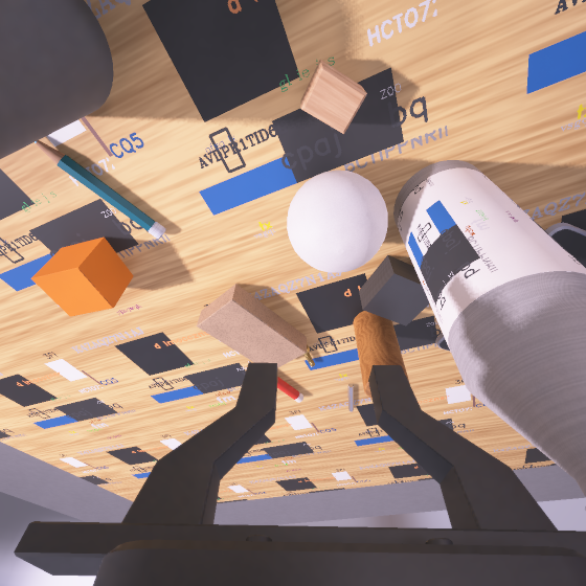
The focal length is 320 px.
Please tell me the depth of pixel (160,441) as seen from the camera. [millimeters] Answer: roughly 522 millimeters
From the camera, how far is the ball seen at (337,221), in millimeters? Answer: roughly 186 millimeters
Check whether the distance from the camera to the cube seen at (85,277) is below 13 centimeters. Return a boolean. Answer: false
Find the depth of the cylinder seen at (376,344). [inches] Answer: roughly 11.1 inches
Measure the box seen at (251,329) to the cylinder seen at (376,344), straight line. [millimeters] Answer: roughly 115 millimeters
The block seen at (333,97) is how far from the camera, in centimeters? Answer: roughly 17.6 centimeters
